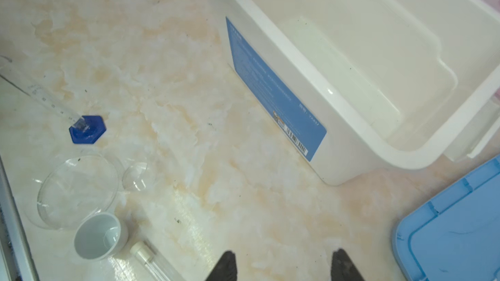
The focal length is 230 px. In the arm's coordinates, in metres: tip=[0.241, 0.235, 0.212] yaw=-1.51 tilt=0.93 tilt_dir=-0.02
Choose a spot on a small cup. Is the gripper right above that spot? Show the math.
Small cup: pixel (102, 233)
Where the gripper would land: (260, 256)
Gap right in the picture ~ -0.180 m
Gap up in the picture ~ 0.023 m
Picture right, in the arm's axes = (cos(yaw), sin(yaw)) = (cos(-1.51), sin(-1.51)) = (0.061, -0.998)
Picture up, in the arm's axes = (-sin(yaw), cos(yaw)) = (0.998, 0.061)
Move = gap right * picture right + gap up * picture up = -0.180 * (0.061, -0.998) + 0.023 * (0.998, 0.061) = (0.012, 0.181) m
New position = tip + move = (0.241, 0.235) + (0.012, 0.181) = (0.253, 0.416) m
Distance to move = sqrt(0.012**2 + 0.181**2) = 0.181 m
Lined up (within 0.02 m)? 0.181 >= 0.02, so no
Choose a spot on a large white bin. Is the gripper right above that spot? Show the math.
Large white bin: pixel (374, 57)
Where the gripper would land: (260, 256)
Gap right in the picture ~ 0.176 m
Gap up in the picture ~ 0.274 m
Picture right, in the arm's axes = (cos(yaw), sin(yaw)) = (cos(-1.51), sin(-1.51)) = (0.061, -0.998)
Picture up, in the arm's axes = (-sin(yaw), cos(yaw)) = (0.998, 0.061)
Move = gap right * picture right + gap up * picture up = 0.176 * (0.061, -0.998) + 0.274 * (0.998, 0.061) = (0.284, -0.159) m
New position = tip + move = (0.241, 0.235) + (0.284, -0.159) = (0.525, 0.076) m
Distance to move = sqrt(0.284**2 + (-0.159)**2) = 0.325 m
Lined up (within 0.02 m)? 0.325 >= 0.02, so no
